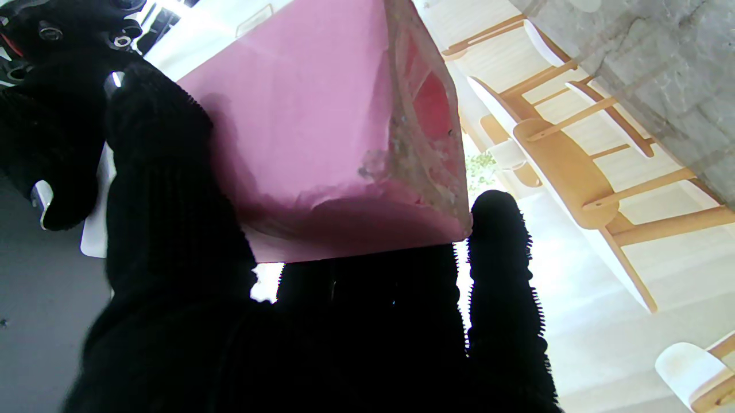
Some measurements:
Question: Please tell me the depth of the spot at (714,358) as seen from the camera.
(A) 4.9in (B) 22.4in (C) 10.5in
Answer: C

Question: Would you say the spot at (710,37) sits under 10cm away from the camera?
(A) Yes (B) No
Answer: B

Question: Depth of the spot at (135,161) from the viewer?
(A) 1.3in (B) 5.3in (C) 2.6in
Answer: C

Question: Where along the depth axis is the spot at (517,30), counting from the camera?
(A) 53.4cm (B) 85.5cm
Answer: A

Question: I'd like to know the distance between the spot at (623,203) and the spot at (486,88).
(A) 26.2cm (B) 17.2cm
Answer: A

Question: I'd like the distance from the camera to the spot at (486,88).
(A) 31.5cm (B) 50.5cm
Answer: B

